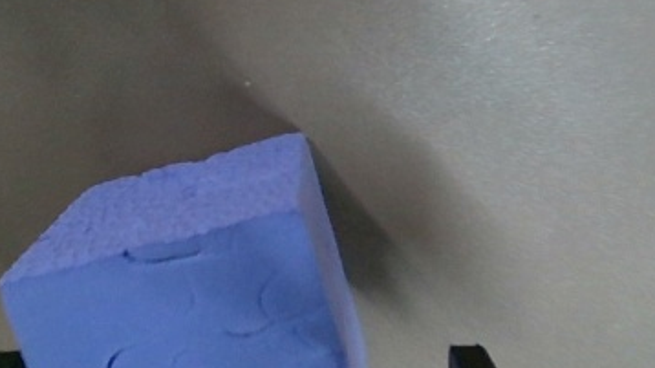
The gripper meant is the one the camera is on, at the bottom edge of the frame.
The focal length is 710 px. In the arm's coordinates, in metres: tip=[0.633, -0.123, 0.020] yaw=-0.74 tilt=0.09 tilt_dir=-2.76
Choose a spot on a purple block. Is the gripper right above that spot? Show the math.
Purple block: pixel (182, 308)
Where the gripper would land: (243, 357)
Gap right in the image ≈ -0.006 m
Gap up in the image ≈ 0.031 m
Image right, in the arm's axes = (cos(yaw), sin(yaw)) = (cos(-0.74), sin(-0.74)) = (0.738, -0.674)
Image up, in the arm's axes = (-sin(yaw), cos(yaw)) = (0.674, 0.738)
Move = gap right × image right + gap up × image up = -0.006 × (0.738, -0.674) + 0.031 × (0.674, 0.738) = (0.016, 0.027) m
Goal = tip + move = (0.633, -0.123) + (0.016, 0.027) = (0.649, -0.096) m
Length of the move = √(0.016² + 0.027²) = 0.031 m
Lined up (within 0.02 m)? 0.031 ≥ 0.02, so no
